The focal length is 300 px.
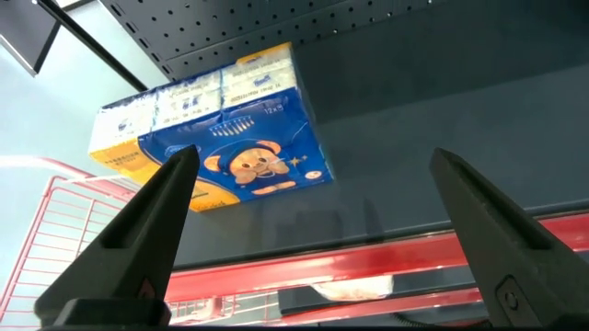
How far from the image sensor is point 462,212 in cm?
10.3

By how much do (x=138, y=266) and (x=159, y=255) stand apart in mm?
13

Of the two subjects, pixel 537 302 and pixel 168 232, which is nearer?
pixel 537 302

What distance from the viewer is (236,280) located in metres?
0.31

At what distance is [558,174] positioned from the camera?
26.4 cm

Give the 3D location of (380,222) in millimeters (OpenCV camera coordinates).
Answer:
(84, 50, 280)

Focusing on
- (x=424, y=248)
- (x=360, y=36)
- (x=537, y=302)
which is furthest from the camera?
(x=360, y=36)

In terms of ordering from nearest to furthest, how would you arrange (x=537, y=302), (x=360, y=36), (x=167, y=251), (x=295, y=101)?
(x=537, y=302) → (x=167, y=251) → (x=295, y=101) → (x=360, y=36)

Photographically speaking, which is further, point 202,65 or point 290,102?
point 202,65

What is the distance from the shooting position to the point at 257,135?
0.22 meters

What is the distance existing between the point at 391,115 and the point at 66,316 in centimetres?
32.7

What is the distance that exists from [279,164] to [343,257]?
108 millimetres

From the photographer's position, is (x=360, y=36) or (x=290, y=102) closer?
(x=290, y=102)

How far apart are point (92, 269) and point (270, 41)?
407 mm

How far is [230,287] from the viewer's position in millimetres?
314

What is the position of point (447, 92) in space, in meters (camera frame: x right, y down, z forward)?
(0.175, -0.085, 0.330)

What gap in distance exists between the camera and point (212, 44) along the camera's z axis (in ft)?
1.35

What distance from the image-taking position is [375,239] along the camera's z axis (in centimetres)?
27.6

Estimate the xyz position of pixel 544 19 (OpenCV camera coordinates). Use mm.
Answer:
(291, -171, 337)

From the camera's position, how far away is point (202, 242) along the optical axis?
0.32 metres

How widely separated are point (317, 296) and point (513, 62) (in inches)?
22.00

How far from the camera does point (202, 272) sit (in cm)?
30.6

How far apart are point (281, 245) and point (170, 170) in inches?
7.89
